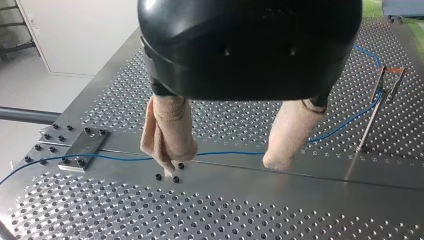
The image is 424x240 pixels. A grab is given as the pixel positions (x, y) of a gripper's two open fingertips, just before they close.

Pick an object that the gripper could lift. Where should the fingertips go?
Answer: [[373, 73], [400, 98]]

